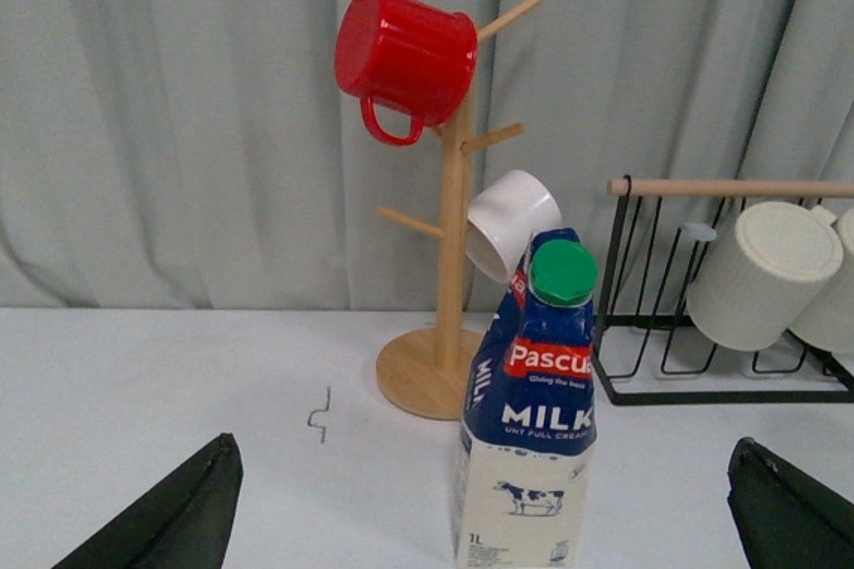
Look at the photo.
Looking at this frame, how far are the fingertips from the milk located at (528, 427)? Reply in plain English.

roughly 0.204 m

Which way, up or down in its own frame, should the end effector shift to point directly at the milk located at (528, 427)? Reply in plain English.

Go down.

